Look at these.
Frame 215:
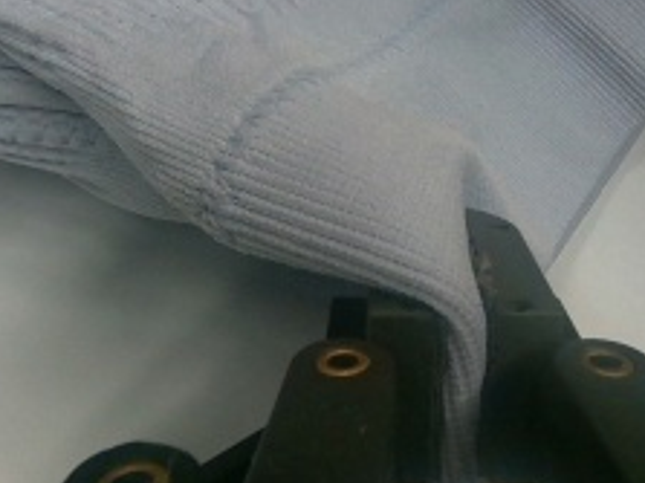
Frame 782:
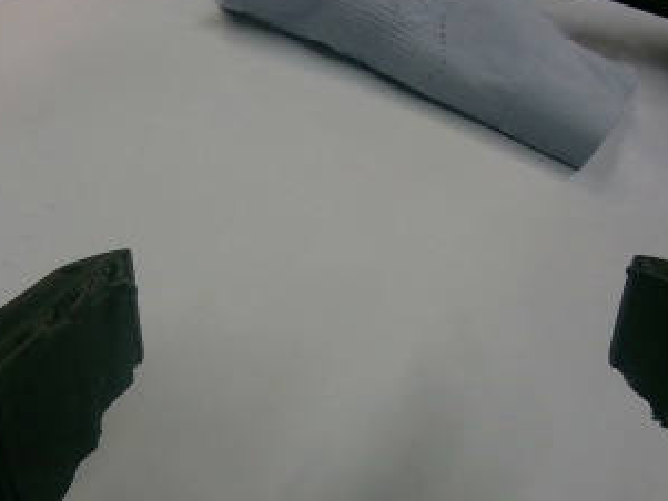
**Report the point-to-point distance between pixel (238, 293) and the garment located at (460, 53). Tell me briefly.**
approx 8.1 in

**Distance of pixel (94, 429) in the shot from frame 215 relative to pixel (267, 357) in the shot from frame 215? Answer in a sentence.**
That's roughly 1.5 in.

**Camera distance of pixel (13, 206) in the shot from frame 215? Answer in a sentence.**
Pixel (13, 206) in the shot from frame 215 sits about 5.4 in away.

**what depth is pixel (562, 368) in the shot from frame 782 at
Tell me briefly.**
Around 7.2 in.

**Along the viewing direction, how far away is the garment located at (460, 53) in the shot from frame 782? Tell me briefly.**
11.5 in, roughly.

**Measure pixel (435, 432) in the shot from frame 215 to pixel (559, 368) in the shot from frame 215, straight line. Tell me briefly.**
Best guess: 0.8 in.

